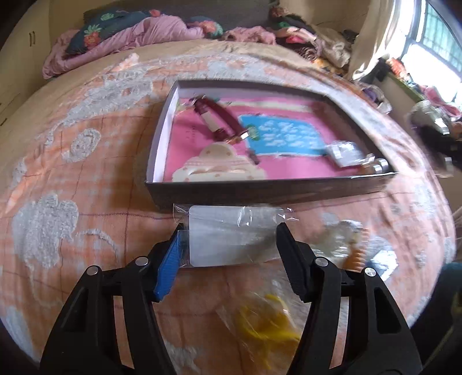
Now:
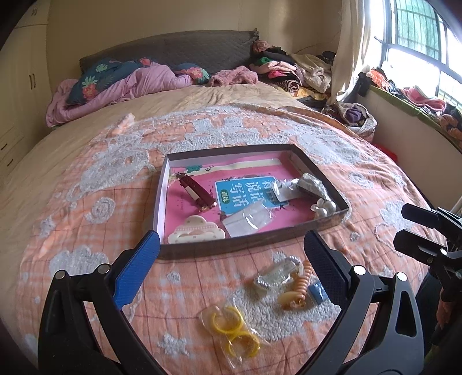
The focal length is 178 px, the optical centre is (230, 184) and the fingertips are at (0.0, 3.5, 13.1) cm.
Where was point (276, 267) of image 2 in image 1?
[332, 234]
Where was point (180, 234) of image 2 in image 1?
[193, 170]
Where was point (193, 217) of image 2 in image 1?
[218, 145]
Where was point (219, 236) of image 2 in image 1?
[257, 176]
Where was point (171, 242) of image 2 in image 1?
[178, 181]
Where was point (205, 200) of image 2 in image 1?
[233, 127]
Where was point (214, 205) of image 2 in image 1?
[242, 139]
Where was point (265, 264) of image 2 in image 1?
[315, 227]
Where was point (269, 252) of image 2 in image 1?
[318, 212]
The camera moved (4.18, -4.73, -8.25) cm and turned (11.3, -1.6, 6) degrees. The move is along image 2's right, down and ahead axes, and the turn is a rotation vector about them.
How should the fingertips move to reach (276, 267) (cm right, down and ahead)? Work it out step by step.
Same point in image 1: (332, 234)
Lens distortion: too large to triangulate
Depth ≈ 20.4 cm
Right of the camera ≈ 5.9 cm
Down from the camera ≈ 10.7 cm
From the fingertips = (right, down, depth) - fingertips = (5.9, 10.7, 20.4) - (0.0, 3.5, 13.1) = (5.9, 7.2, 7.3) cm
Between the fingers? no
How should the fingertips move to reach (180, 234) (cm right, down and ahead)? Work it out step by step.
Same point in image 1: (193, 170)
Lens distortion: too large to triangulate
Depth ≈ 22.7 cm
Right of the camera ≈ -6.7 cm
Down from the camera ≈ 6.8 cm
From the fingertips = (right, down, depth) - fingertips = (-6.7, 6.8, 22.7) - (0.0, 3.5, 13.1) = (-6.7, 3.3, 9.6) cm
Between the fingers? no
